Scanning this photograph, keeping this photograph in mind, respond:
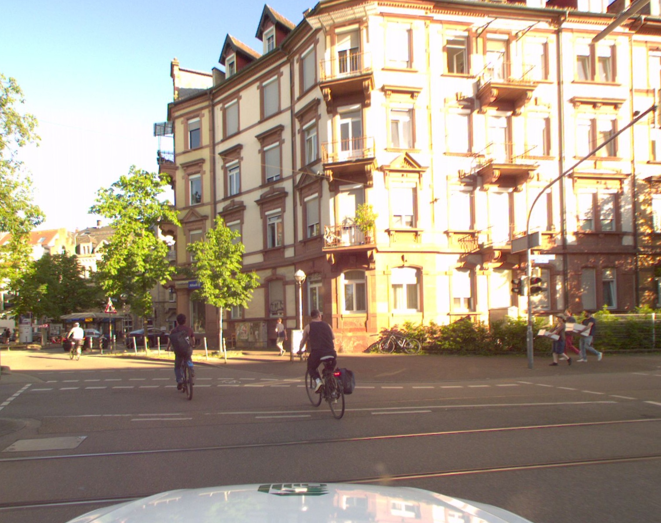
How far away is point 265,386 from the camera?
10.3 m

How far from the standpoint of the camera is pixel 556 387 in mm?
10336

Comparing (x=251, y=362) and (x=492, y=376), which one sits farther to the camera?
(x=251, y=362)

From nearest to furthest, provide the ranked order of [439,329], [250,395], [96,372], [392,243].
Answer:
[250,395], [96,372], [439,329], [392,243]

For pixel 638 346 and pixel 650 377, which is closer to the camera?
pixel 650 377

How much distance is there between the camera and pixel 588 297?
72.1 ft

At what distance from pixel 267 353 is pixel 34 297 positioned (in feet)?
77.7

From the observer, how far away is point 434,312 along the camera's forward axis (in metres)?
19.7

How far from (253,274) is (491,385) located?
15.9 m

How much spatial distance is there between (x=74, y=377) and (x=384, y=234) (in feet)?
44.6

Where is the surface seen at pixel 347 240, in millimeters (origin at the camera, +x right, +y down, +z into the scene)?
(652, -894, 19991)

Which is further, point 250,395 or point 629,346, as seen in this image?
point 629,346

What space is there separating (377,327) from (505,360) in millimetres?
5275

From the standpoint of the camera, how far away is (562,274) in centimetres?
2165

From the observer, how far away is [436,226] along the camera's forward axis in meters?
20.3

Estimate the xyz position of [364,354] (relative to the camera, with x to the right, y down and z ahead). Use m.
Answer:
(1.41, 4.09, 18.72)

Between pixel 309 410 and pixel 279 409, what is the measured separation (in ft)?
1.77

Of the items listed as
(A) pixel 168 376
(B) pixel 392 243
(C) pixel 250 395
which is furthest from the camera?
(B) pixel 392 243

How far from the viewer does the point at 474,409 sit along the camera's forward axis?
23.7 ft

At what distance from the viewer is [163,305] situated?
60016 mm

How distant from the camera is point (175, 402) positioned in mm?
7958

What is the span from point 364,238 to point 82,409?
14.5m

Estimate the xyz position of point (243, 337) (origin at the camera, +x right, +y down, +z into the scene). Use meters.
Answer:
(-5.04, 4.28, 23.42)
